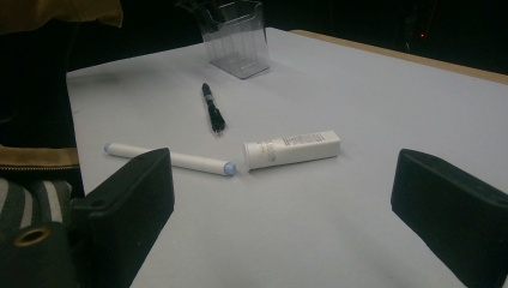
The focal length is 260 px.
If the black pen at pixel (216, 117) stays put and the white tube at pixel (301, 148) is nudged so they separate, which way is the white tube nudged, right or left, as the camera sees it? right
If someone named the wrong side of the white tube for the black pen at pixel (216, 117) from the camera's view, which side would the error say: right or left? right
